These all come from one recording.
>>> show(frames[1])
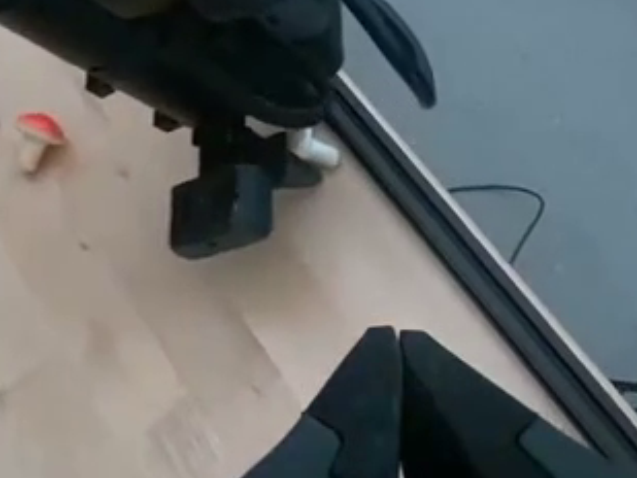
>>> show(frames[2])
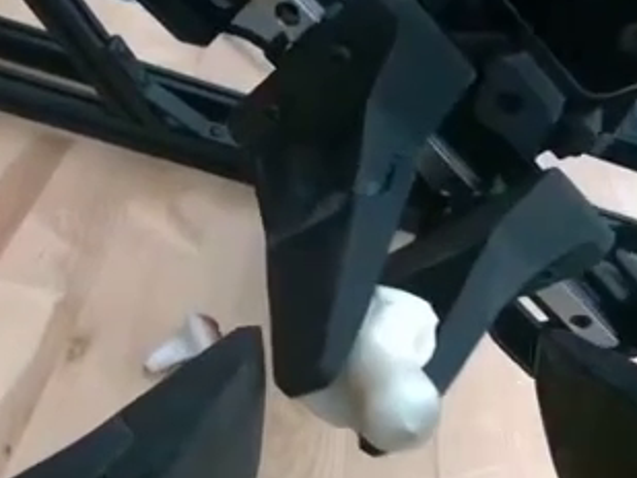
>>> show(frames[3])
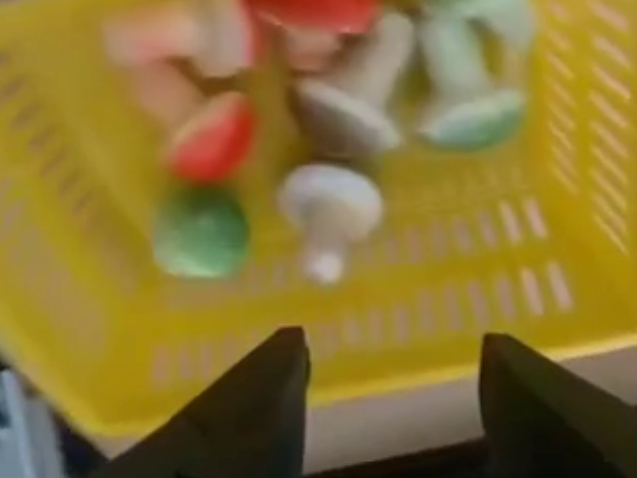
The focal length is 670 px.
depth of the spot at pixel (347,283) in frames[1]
Roughly 15.4in.
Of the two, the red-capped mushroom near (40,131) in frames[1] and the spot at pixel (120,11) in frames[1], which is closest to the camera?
The spot at pixel (120,11) in frames[1].
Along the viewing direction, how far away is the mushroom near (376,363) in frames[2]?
Roughly 4.6in.
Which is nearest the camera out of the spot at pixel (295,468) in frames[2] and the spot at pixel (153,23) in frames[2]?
The spot at pixel (295,468) in frames[2].
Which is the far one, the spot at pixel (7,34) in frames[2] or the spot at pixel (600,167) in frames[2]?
The spot at pixel (600,167) in frames[2].
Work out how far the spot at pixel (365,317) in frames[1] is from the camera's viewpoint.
Roughly 15.0in.
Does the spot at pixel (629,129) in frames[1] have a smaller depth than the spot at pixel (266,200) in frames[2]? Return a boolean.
False
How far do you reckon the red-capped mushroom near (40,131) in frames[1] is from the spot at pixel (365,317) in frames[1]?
Roughly 9.2in.
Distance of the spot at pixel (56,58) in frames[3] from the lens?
Roughly 6.7in.
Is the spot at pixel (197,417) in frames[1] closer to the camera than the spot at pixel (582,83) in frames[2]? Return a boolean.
False
